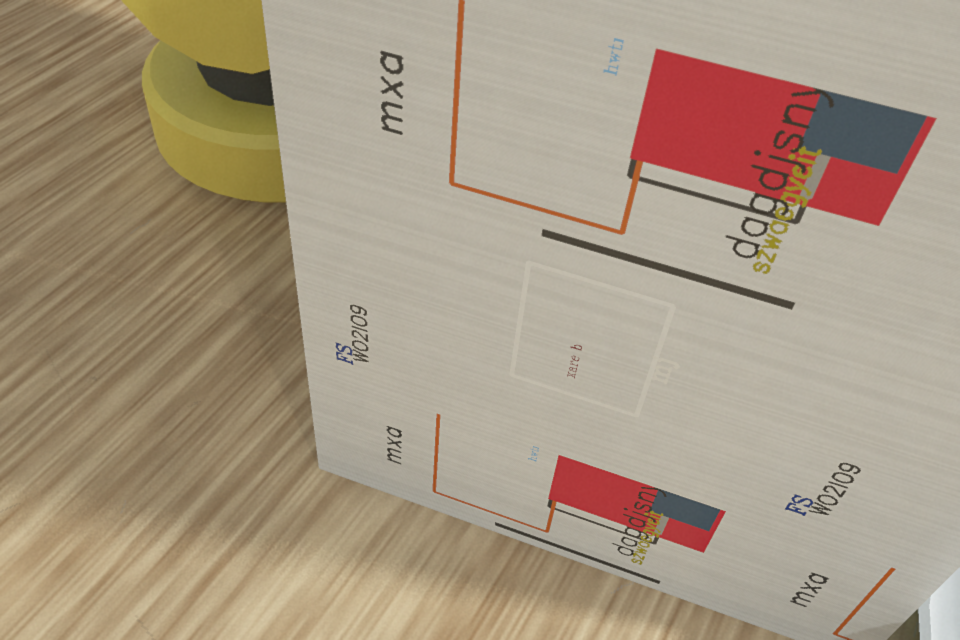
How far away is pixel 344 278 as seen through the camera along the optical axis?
22.2 cm

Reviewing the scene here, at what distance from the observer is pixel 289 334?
333 millimetres

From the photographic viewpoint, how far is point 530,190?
18.2cm

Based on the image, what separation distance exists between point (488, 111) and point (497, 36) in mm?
16

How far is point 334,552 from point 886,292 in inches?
7.06

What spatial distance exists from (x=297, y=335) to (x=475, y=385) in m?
0.120

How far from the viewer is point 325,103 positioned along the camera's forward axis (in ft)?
0.606

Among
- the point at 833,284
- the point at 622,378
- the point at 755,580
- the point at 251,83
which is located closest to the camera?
the point at 833,284

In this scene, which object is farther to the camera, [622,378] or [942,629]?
[942,629]

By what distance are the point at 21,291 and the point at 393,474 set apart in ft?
0.548

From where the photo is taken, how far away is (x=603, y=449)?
23.4 cm

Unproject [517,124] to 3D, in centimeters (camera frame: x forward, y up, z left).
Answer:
(17.2, 3.7, -0.7)

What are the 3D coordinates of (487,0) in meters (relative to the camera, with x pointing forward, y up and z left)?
(0.156, 0.055, -0.001)

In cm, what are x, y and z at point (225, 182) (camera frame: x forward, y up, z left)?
(37.0, 5.7, 10.5)

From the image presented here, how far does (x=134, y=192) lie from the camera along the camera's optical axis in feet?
1.244

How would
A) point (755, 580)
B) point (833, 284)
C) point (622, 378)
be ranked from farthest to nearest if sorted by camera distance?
point (755, 580) > point (622, 378) > point (833, 284)

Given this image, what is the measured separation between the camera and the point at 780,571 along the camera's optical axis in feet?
0.805

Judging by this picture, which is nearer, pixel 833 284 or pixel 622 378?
pixel 833 284

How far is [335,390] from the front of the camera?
0.259m

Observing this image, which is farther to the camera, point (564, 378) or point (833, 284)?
point (564, 378)

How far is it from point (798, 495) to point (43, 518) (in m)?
0.221

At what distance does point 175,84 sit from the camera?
0.373 metres
